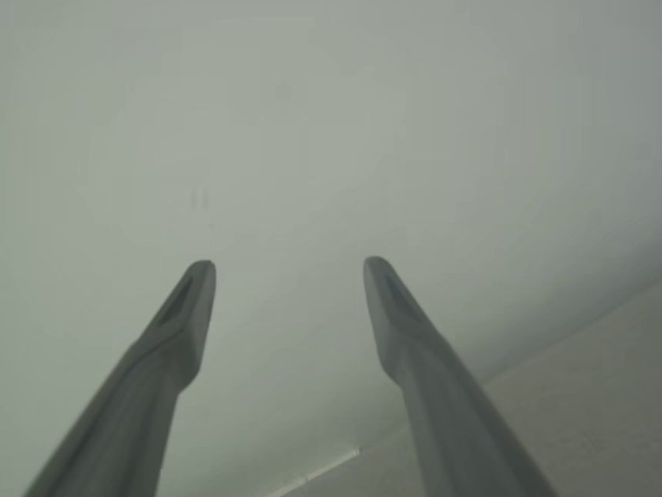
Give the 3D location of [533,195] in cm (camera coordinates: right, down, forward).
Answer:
(24.8, -6.6, 47.2)

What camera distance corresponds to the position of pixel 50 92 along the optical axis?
301 mm

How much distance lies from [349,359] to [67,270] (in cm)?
33.9

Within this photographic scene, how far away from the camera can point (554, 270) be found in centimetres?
52.4

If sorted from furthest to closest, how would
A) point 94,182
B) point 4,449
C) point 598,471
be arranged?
point 4,449 → point 94,182 → point 598,471

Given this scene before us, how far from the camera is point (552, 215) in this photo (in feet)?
1.614

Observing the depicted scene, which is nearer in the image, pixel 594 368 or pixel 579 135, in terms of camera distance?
pixel 594 368

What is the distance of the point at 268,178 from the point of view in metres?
0.379

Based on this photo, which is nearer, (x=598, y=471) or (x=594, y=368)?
(x=598, y=471)

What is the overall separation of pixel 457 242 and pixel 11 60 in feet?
1.588

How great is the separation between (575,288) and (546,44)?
332 millimetres

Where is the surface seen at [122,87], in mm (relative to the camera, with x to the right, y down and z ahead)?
(-186, -144, 316)

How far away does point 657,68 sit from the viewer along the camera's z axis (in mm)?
458

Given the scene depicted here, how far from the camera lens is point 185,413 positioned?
453mm

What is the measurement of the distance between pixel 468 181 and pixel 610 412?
0.845 feet

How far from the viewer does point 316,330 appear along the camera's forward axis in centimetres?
45.8

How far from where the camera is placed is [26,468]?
42.6 centimetres

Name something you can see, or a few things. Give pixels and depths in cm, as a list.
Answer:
- pale wall (48, 94): 30.2 cm
